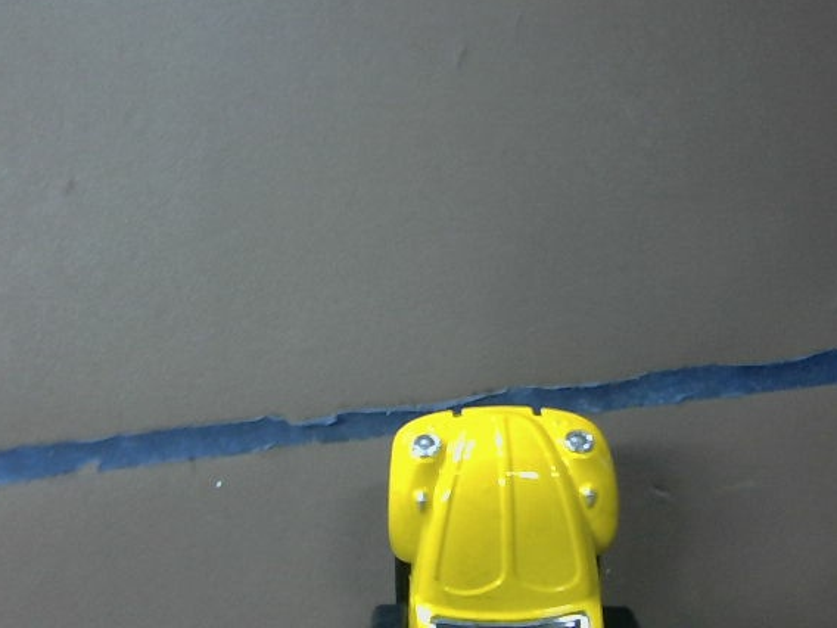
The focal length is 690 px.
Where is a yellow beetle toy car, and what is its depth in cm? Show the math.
Pixel: (501, 525)
Edges: (388, 517), (616, 517)
Size in the image = 616 - 388 = 228 px
Physical size ≈ 4.8 cm
Depth = focal length · physical size / size in the image = 690 · 4.8 / 228 = 14.5 cm
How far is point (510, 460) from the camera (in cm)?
14.0
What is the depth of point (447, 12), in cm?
21.2
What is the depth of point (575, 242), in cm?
20.2
